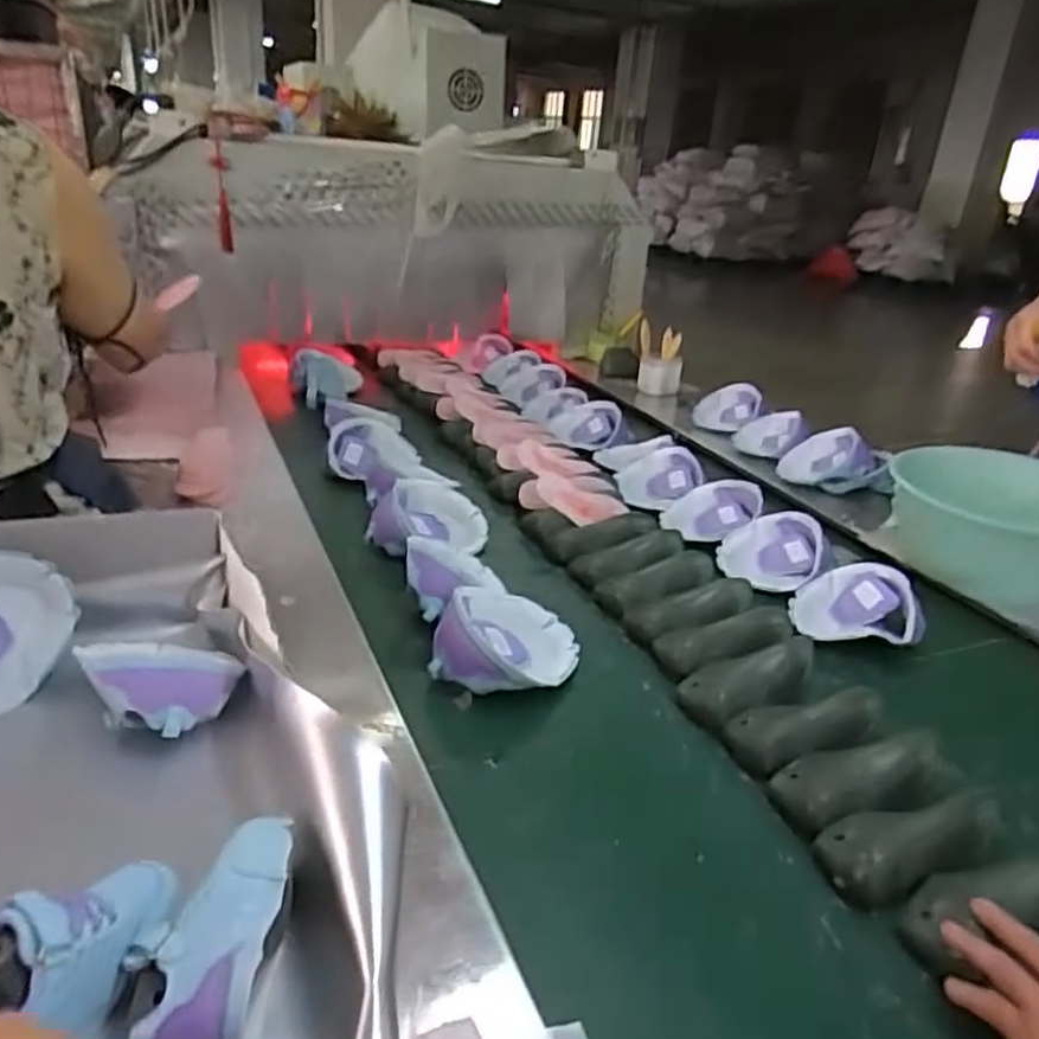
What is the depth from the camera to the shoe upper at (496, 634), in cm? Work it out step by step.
Edges: (432, 646), (580, 646)
True size across the view: about 16.1 cm
Size in the image = 580 - 432 = 148 px
Focal length: about 800 px
Distance = focal length * true size / size in the image = 800 * 16.1 / 148 = 87.0 cm
